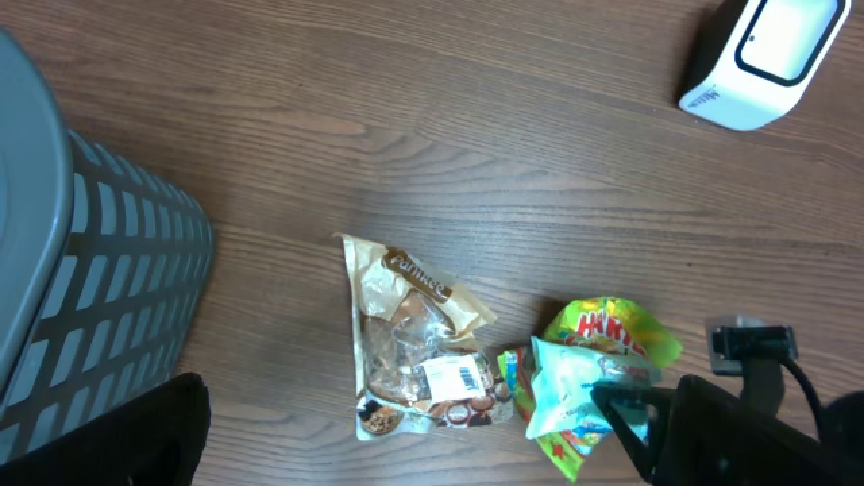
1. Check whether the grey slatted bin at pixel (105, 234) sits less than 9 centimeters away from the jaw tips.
no
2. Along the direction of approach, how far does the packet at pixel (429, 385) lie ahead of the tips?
about 22.6 centimeters
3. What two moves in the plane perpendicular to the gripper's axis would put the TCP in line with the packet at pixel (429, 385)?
left by 0.4 centimeters, down by 21.3 centimeters
